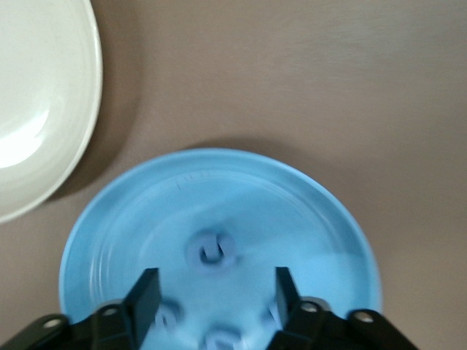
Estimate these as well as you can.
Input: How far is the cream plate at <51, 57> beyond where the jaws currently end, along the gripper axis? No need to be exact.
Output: That'd be 2 cm.
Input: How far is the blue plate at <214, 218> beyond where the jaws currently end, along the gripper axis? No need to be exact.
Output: That'd be 3 cm.
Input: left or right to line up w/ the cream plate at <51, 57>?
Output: Left, I think.
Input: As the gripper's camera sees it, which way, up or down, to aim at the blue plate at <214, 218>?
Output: The gripper should go up.
